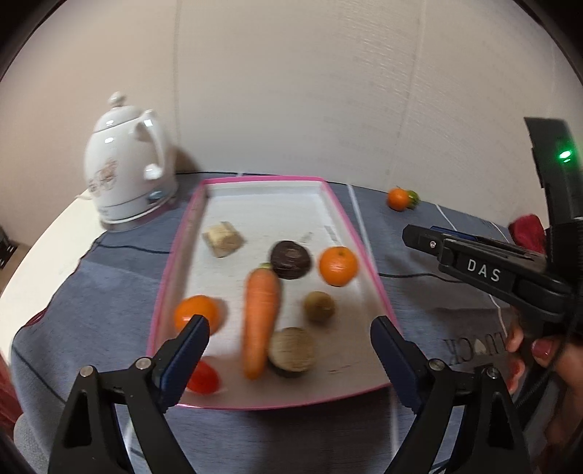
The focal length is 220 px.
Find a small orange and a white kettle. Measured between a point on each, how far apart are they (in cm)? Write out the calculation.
Small orange: at (339, 264), depth ≈ 20.3 cm
White kettle: at (130, 155), depth ≈ 20.9 cm
Difference across the image ≈ 28.0 cm
Depth difference = 20.9 - 20.3 = 0.6 cm
Distance = sqrt(difference across the image^2 + depth difference^2) = sqrt(28.0^2 + 0.6^2) = 28.0 cm
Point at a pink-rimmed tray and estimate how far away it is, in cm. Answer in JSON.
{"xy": [270, 209], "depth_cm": 30.5}
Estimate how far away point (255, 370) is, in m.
0.14
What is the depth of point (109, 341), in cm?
14.6
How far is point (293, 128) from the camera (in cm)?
32.2
